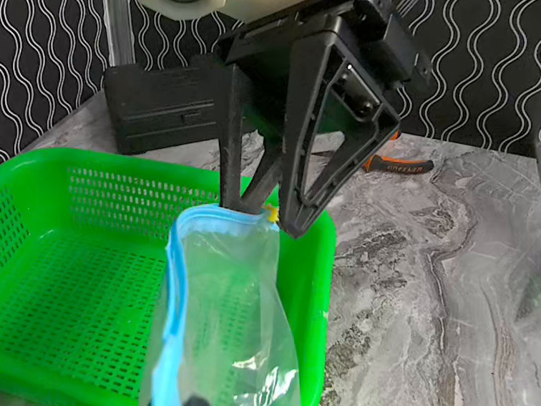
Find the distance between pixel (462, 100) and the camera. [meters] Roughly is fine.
0.79
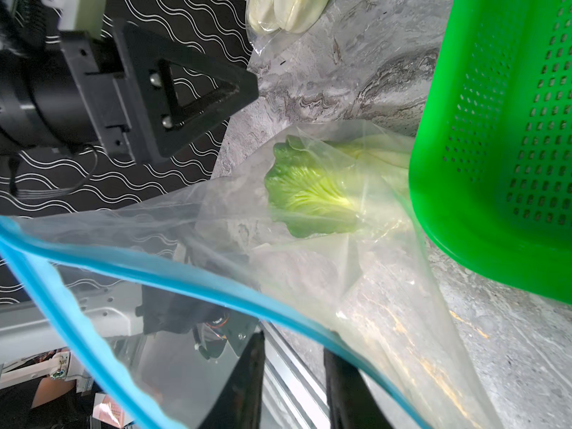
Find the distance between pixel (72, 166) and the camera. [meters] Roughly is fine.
0.51
